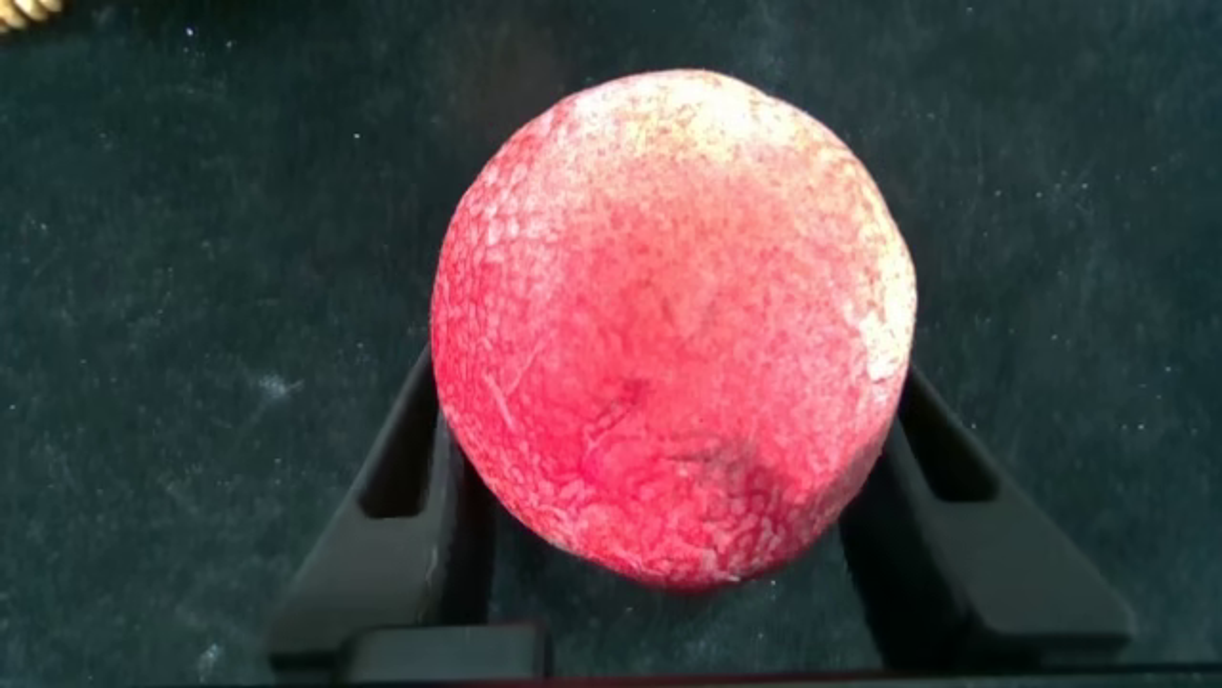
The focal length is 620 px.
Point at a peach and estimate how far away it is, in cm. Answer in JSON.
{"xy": [673, 327], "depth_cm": 6.3}
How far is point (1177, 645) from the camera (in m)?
0.140
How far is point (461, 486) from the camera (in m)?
0.078
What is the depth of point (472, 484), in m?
0.082
